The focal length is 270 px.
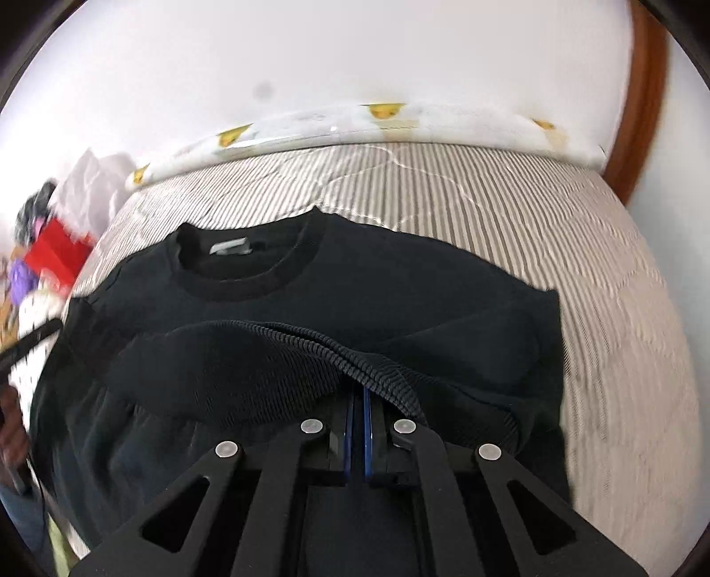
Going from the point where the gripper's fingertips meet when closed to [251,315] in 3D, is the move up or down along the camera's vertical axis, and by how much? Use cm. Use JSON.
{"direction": "up", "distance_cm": 2.6}

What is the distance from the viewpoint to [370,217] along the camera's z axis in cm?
24.4

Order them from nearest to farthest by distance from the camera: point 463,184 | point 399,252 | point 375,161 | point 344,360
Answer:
point 344,360 → point 399,252 → point 463,184 → point 375,161

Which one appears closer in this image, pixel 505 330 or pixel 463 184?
pixel 505 330

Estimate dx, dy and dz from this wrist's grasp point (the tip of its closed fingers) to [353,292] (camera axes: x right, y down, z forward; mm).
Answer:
(-6, -42, 59)

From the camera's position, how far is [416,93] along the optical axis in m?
0.298

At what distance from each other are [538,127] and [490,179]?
0.149 m

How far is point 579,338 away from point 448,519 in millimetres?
183

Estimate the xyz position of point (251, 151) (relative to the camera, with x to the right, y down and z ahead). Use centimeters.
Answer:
(-16.1, -22.3, 34.0)

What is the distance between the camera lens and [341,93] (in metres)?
0.310

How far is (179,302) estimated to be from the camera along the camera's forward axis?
206 mm

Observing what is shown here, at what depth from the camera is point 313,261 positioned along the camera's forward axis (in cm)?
20.1

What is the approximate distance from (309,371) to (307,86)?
39.2cm

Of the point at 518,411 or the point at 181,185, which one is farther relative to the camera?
the point at 181,185

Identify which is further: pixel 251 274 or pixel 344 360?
pixel 251 274

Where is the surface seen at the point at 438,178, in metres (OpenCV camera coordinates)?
(0.084, -0.133, 0.268)

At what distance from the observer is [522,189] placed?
0.251 meters

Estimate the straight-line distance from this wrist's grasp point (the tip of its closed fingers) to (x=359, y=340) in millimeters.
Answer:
43

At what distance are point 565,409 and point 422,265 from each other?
0.471 ft

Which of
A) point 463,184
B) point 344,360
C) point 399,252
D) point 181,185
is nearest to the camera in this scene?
point 344,360

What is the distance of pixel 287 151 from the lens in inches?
13.67

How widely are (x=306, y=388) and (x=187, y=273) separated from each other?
177 mm

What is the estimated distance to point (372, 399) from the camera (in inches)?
3.88

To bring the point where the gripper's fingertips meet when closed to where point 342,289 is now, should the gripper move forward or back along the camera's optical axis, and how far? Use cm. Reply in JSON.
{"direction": "forward", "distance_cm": 6.1}

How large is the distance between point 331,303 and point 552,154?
36.8cm

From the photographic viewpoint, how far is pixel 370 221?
24.1 cm

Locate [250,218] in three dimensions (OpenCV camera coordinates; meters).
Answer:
(-0.117, -0.089, 0.267)
